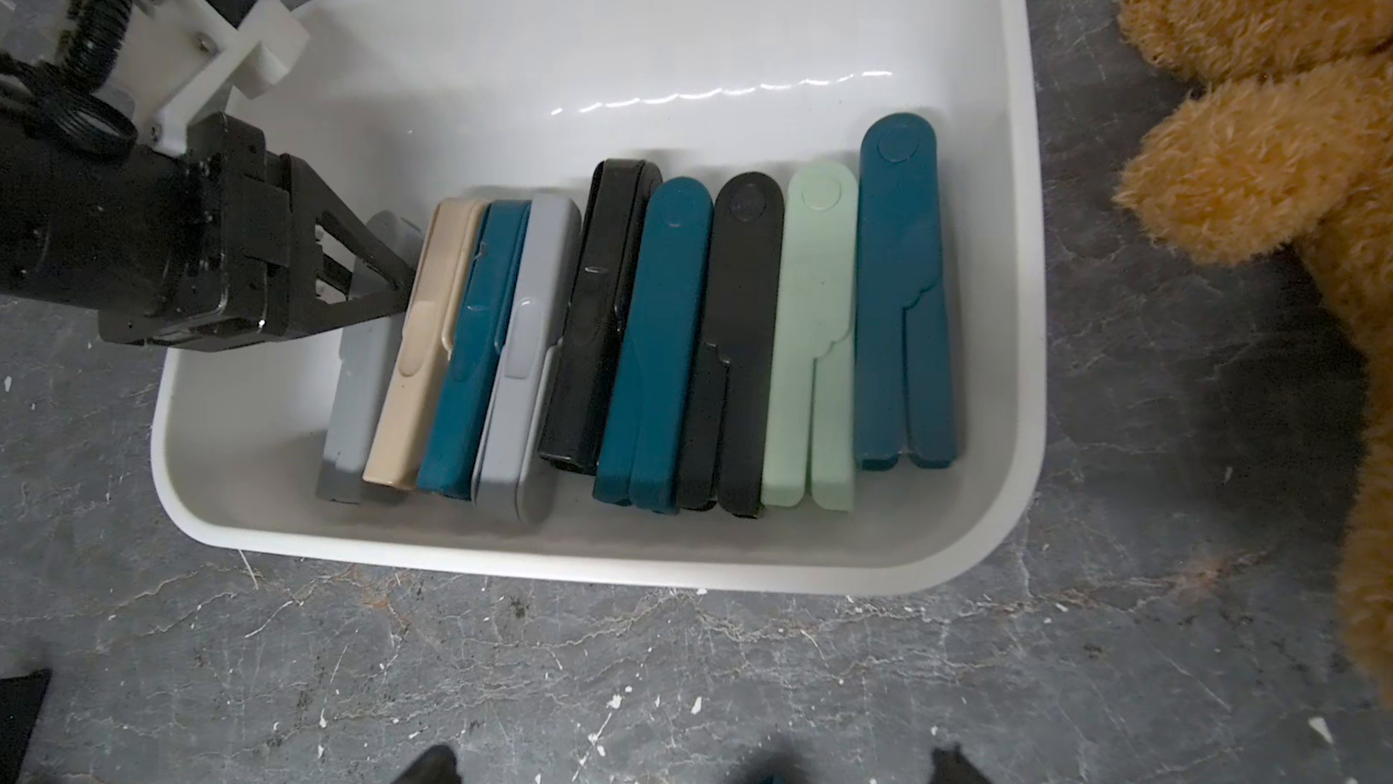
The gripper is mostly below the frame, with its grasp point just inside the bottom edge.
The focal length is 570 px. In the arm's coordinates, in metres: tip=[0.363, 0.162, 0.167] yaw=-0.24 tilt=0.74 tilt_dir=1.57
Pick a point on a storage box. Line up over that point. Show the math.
Storage box: at (710, 54)
Going straight down, the gripper lands at: (780, 672)
Error right in the image ≈ -0.024 m
Error up in the image ≈ 0.263 m
Image right, in the arm's axes = (cos(yaw), sin(yaw)) = (cos(-0.24), sin(-0.24)) = (0.971, -0.238)
Image up, in the arm's axes = (-sin(yaw), cos(yaw)) = (0.238, 0.971)
Move = error right × image right + error up × image up = -0.024 × (0.971, -0.238) + 0.263 × (0.238, 0.971) = (0.039, 0.261) m
New position = tip + move = (0.363, 0.162) + (0.039, 0.261) = (0.402, 0.423) m
Length of the move = √(0.039² + 0.261²) = 0.264 m
Already lined up (within 0.02 m)? 0.264 ≥ 0.02, so no
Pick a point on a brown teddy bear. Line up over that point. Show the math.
Brown teddy bear: at (1357, 143)
Going straight down, the gripper lands at: (780, 672)
Error right in the image ≈ 0.188 m
Error up in the image ≈ 0.158 m
Image right, in the arm's axes = (cos(yaw), sin(yaw)) = (cos(-0.24), sin(-0.24)) = (0.971, -0.238)
Image up, in the arm's axes = (-sin(yaw), cos(yaw)) = (0.238, 0.971)
Move = error right × image right + error up × image up = 0.188 × (0.971, -0.238) + 0.158 × (0.238, 0.971) = (0.220, 0.109) m
New position = tip + move = (0.363, 0.162) + (0.220, 0.109) = (0.583, 0.271) m
Length of the move = √(0.220² + 0.109²) = 0.246 m
Already lined up (within 0.02 m)? 0.246 ≥ 0.02, so no
